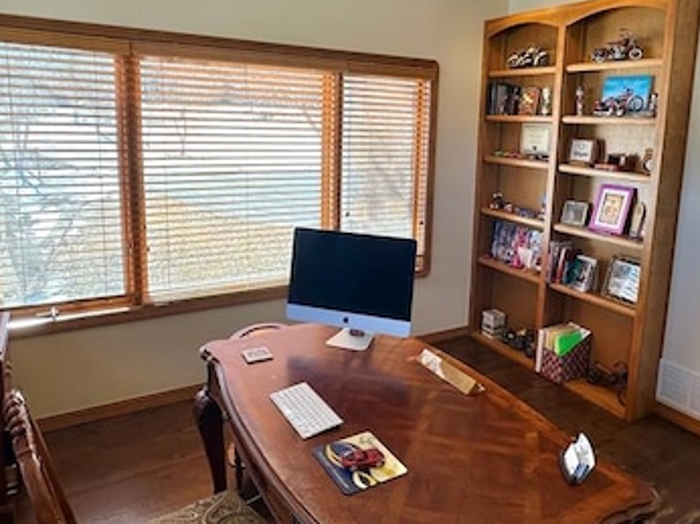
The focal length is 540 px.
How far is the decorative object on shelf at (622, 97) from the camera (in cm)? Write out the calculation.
Edges: (599, 94), (654, 94)
Real size: about 32.3 cm
Size in the image = 654 - 599 = 55 px
Depth = focal length * real size / size in the image = 540 * 32.3 / 55 = 317.1 cm
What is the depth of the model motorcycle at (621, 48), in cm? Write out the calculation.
Edges: (590, 54), (644, 49)
Real size: about 31.0 cm
Size in the image = sqrt((644 - 590)^2 + (54 - 49)^2) = 54 px
Depth = focal length * real size / size in the image = 540 * 31.0 / 54 = 310.0 cm
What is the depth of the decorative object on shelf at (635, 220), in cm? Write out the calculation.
Edges: (644, 201), (633, 239)
Real size: about 23.0 cm
Size in the image = sqrt((644 - 633)^2 + (239 - 201)^2) = 40 px
Depth = focal length * real size / size in the image = 540 * 23.0 / 40 = 310.5 cm
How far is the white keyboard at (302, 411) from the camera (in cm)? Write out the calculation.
Edges: (287, 387), (325, 432)
Real size: about 18.0 cm
Size in the image = sqrt((325 - 287)^2 + (432 - 387)^2) = 59 px
Depth = focal length * real size / size in the image = 540 * 18.0 / 59 = 164.7 cm
